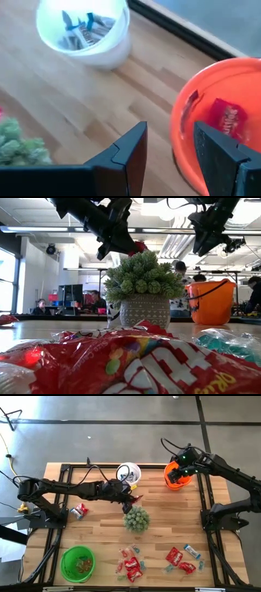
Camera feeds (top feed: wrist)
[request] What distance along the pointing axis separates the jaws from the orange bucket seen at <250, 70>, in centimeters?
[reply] 11.7
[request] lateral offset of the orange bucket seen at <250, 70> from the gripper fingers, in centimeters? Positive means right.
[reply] +10.4
